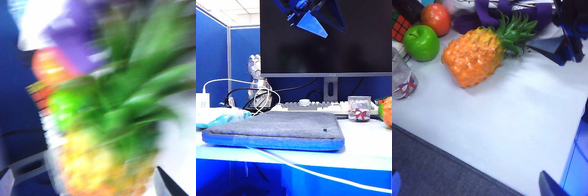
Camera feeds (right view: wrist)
| the green apple at (422, 41) offset from gripper (L/R) (centimeters) | 13.6 left |
| shift to point the jaws at the orange fruit at (435, 18) (centimeters) | 11.5 left / 3.1 up |
| the pineapple at (478, 54) forward offset from the jaw tips along the approach axis (centimeters) | 28.0 |
